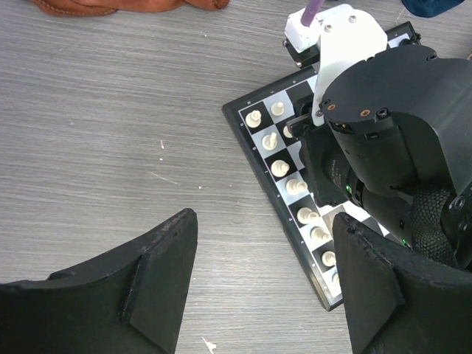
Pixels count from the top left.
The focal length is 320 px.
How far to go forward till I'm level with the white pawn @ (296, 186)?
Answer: ~0.158 metres
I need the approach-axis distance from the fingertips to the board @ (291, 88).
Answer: ~0.255 metres
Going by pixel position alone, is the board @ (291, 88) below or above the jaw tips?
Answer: above
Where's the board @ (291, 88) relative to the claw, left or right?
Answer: right
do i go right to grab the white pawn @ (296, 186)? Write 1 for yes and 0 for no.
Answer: 1
